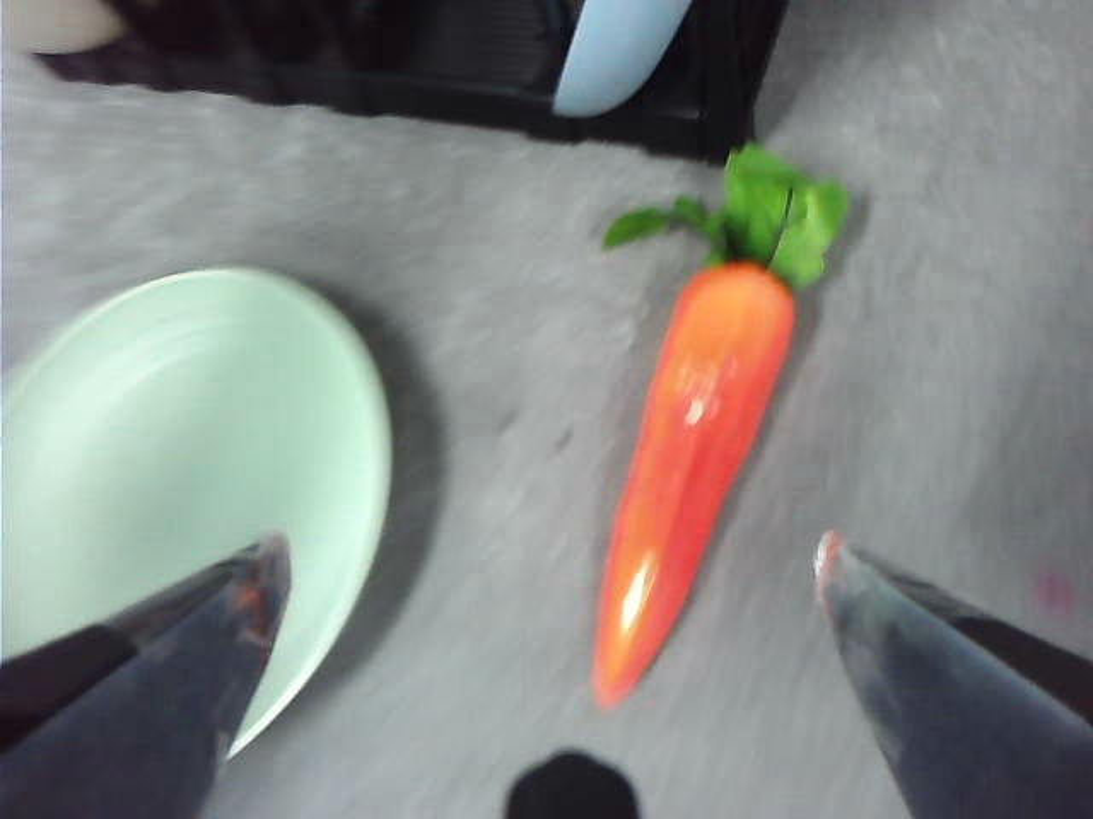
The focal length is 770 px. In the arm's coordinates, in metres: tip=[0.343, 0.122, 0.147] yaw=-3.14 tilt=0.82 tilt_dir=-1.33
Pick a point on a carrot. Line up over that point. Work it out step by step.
Carrot: pixel (692, 470)
Where the gripper would land: (646, 641)
Gap right in the image ≈ 0.019 m
Gap up in the image ≈ 0.049 m
Image right, in the arm's axes = (cos(yaw), sin(yaw)) = (cos(-3.14), sin(-3.14)) = (-1.000, -0.002)
Image up, in the arm's axes = (-sin(yaw), cos(yaw)) = (0.002, -1.000)
Move = gap right × image right + gap up × image up = 0.019 × (-1.000, -0.002) + 0.049 × (0.002, -1.000) = (-0.019, -0.049) m
Goal = tip + move = (0.343, 0.122) + (-0.019, -0.049) = (0.324, 0.073) m
Length of the move = √((-0.019)² + (-0.049)²) = 0.053 m
Lined up already (within 0.02 m)? 0.053 ≥ 0.02, so no
